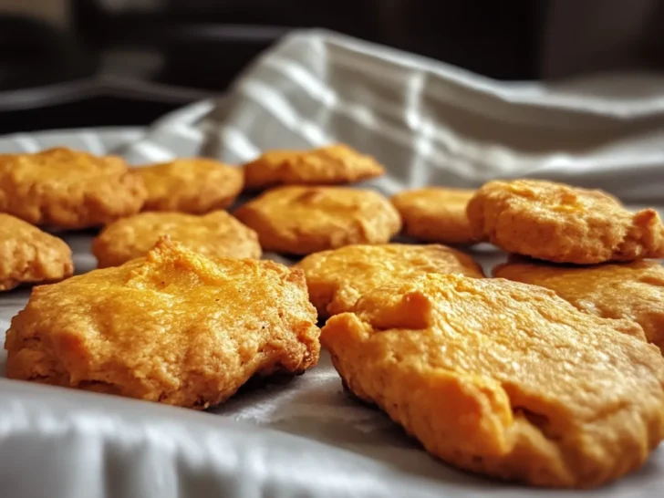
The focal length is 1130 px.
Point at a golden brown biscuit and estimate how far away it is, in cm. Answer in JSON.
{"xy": [166, 327], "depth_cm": 22.1}
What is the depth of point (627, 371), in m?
0.211
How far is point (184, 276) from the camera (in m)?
0.241
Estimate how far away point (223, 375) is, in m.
0.217
